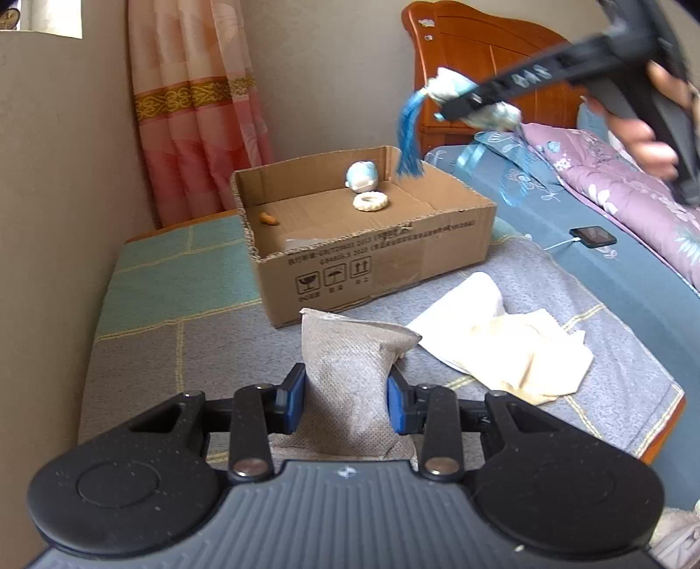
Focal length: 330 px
1. Can you tell how far point (204,83) is from the camera? (in cm)
about 57.9cm
2. Can you tell how far point (570,176) is from the camera? (in cm)
about 82.0cm
3. Can you tell how far point (236,142) is from the camera? (in cm)
about 71.4cm
4. Can you tell how far point (448,159) is from the camera? (in cm)
about 103.6cm
